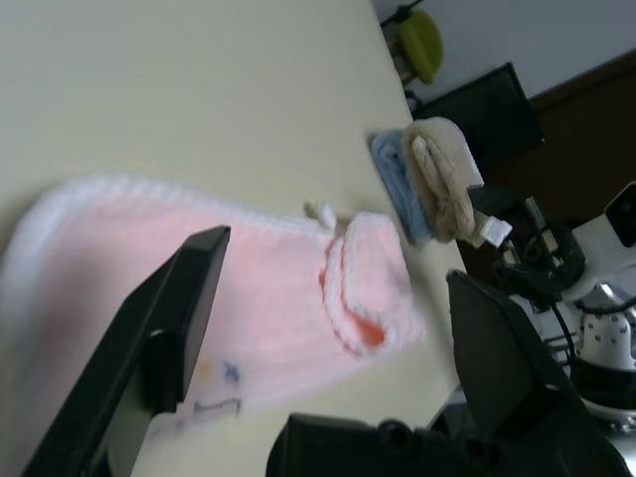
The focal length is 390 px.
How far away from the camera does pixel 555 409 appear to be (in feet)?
0.26

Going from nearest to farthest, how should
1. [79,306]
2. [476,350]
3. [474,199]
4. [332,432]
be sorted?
[332,432] → [476,350] → [79,306] → [474,199]

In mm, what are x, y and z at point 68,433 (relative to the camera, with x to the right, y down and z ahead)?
(-35, 27, 54)

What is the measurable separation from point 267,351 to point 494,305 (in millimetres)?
173

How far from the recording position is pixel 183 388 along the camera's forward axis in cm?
8.2

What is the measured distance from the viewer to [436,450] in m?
0.06

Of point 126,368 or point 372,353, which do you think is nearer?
point 126,368

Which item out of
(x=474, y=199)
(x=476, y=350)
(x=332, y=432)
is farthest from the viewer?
(x=474, y=199)

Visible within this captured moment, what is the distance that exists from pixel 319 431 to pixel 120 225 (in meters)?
0.18

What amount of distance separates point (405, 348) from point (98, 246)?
312 millimetres

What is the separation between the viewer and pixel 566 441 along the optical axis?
7.3 centimetres

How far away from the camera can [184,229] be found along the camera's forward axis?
23.2 cm

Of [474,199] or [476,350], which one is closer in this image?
[476,350]

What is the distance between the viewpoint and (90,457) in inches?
2.07

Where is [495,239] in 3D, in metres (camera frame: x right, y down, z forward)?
(0.203, -0.001, 0.447)

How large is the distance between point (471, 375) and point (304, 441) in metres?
0.06

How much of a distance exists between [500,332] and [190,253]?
0.08m

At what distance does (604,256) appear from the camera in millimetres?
331

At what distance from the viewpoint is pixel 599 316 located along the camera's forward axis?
1.299ft

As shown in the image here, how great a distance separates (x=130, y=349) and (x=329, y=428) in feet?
0.12

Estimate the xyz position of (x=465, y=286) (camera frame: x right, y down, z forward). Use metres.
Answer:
(0.044, 0.014, 0.116)

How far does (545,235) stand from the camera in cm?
34.4
